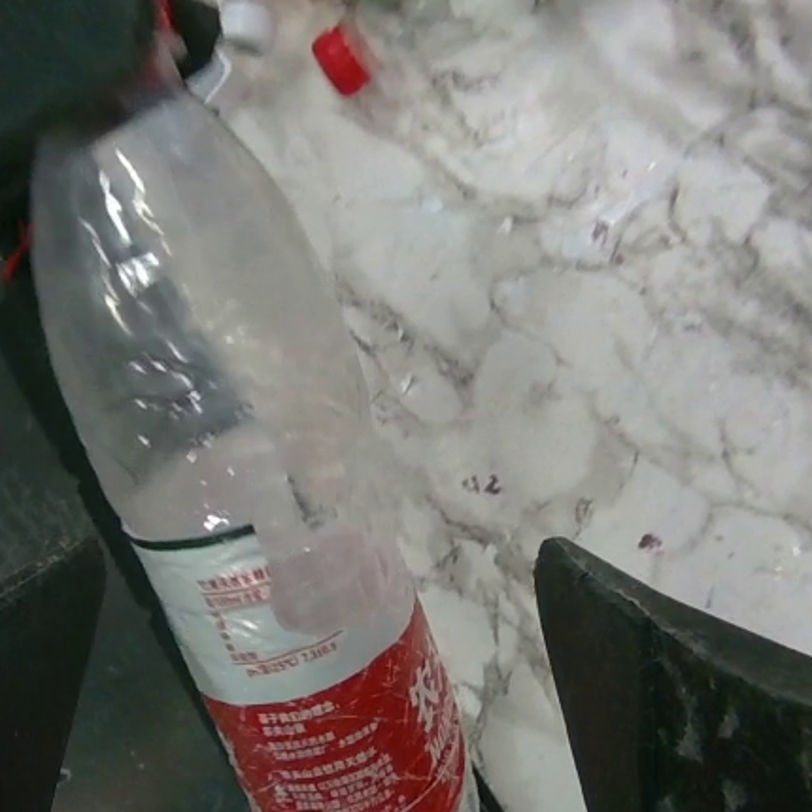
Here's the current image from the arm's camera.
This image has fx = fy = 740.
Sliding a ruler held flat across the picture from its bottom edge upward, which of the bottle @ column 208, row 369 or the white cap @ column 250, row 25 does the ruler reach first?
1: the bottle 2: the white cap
1
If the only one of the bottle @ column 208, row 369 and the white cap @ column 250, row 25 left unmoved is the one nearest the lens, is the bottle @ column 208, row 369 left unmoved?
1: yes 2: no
1
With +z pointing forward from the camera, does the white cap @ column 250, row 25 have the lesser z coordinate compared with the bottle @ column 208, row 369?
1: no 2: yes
1
